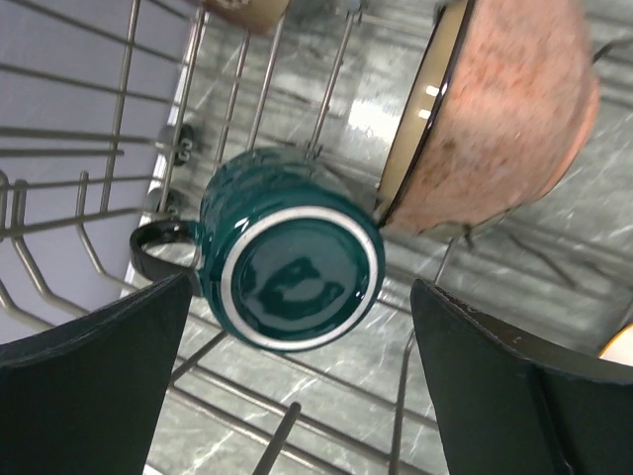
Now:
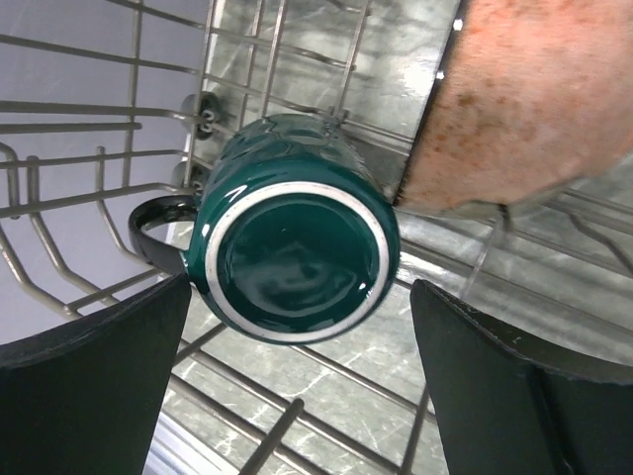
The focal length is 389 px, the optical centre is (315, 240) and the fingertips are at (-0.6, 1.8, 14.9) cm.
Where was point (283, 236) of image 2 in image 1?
[289, 254]
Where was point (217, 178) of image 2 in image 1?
[229, 203]
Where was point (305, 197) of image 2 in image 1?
[311, 220]
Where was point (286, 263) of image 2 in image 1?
[290, 278]
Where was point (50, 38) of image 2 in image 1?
[36, 66]
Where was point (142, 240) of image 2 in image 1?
[144, 259]
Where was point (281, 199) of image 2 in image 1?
[291, 222]
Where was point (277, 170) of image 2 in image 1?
[288, 197]
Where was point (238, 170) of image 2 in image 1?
[252, 196]
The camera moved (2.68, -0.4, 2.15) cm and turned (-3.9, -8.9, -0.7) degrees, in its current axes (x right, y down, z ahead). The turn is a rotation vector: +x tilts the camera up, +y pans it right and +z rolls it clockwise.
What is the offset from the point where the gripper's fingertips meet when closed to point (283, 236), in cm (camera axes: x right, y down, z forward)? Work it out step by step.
Same point in image 1: (289, 254)
Lens distortion: small
Corrected for the turn = (289, 254) rotated by (3.9, 8.9, 0.7) degrees = (350, 228)
Disparity in x = 350 - 283 = 67 px
Pixels from centre = 350 - 315 = 35 px
Depth = (focal length * move right - pixels from centre * move ahead) / disparity = (389 * 2.68 - 35 * 2.15) / 67 = (1042.52 - 75.25) / 67 = 967.27 / 67 = 14.4 cm
Right of the camera = (x - centre x) * depth / focal length = (283 - 315) * 14.4 / 389 = -1.2 cm
Down from the camera = (y - centre y) * depth / focal length = (236 - 240) * 14.4 / 389 = -0.1 cm
From the fingertips = (right, down, depth) - fingertips = (-1.2, -0.1, 14.4) - (-0.6, 1.8, 14.9) = (-0.6, -1.9, -0.5) cm
Is that point where the fingertips would close? maybe
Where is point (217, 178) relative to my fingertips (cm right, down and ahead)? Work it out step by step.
Same point in image 1: (229, 203)
Lens distortion: small
Corrected for the turn = (229, 203) rotated by (3.9, 8.9, 0.7) degrees = (291, 176)
Disparity in x = 291 - 217 = 74 px
Pixels from centre = 291 - 315 = -24 px
Depth = (focal length * move right - pixels from centre * move ahead) / disparity = (389 * 2.68 - (-24) * 2.15) / 74 = (1042.52 - (-51.6)) / 74 = 1094.12 / 74 = 14.8 cm
Right of the camera = (x - centre x) * depth / focal length = (217 - 315) * 14.8 / 389 = -3.7 cm
Down from the camera = (y - centre y) * depth / focal length = (178 - 240) * 14.8 / 389 = -2.4 cm
From the fingertips = (right, down, depth) - fingertips = (-3.7, -2.4, 14.8) - (-0.6, 1.8, 14.9) = (-3.1, -4.2, -0.1) cm
Is that point where the fingertips would close? no
